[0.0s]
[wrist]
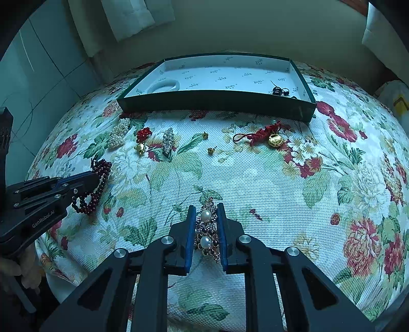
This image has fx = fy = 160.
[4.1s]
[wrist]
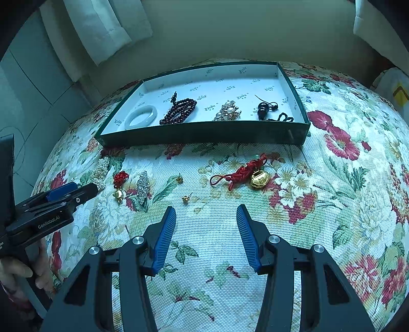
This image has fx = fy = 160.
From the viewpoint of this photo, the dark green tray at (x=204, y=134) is 18.4 cm away.
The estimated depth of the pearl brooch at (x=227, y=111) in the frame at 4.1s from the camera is 19.5 cm.
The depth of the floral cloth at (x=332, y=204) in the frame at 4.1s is 11.8 cm.
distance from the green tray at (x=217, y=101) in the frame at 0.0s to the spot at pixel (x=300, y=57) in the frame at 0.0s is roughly 51.9 cm
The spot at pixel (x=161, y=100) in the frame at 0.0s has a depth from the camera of 22.2 cm.
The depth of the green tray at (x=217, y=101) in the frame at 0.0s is 20.2 cm.
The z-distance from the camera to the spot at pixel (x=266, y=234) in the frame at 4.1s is 7.4 cm.
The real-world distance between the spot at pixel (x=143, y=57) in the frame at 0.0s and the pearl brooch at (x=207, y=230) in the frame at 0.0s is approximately 74.9 cm.
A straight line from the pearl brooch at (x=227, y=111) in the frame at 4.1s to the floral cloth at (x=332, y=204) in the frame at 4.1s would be 16.9 cm long.
